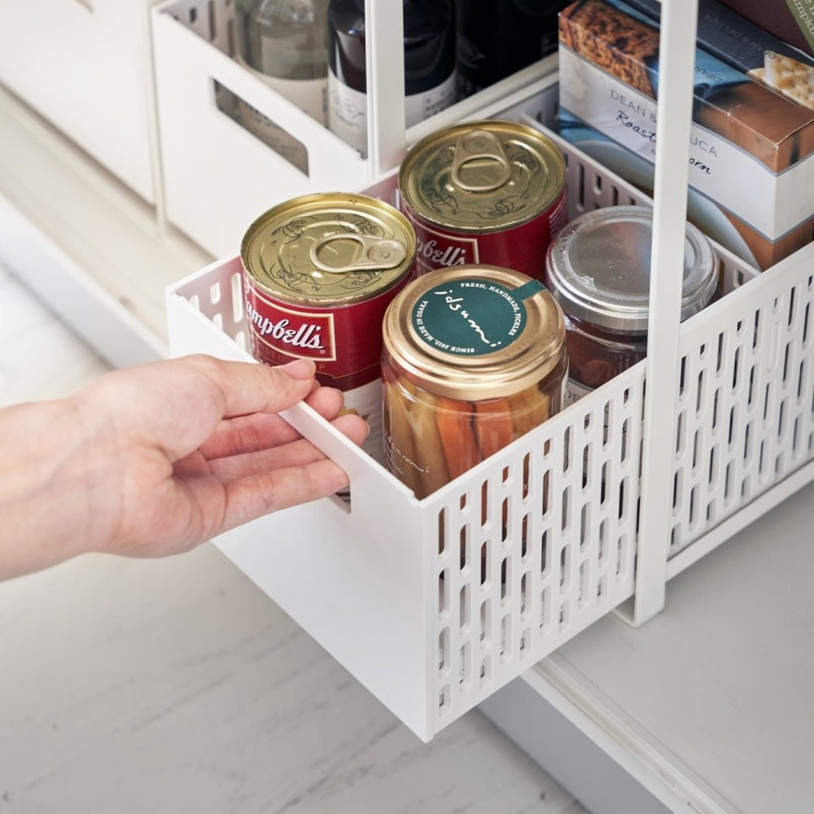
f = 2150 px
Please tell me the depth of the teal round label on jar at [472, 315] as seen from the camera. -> Close to 782 mm.
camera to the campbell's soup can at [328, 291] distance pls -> Roughly 797 mm from the viewpoint.
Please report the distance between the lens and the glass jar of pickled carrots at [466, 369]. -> Its depth is about 756 mm.
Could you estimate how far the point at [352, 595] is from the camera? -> Approximately 809 mm.
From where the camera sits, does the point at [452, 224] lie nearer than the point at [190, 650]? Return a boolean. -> True
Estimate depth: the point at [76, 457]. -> The point at [76, 457] sits about 772 mm away.
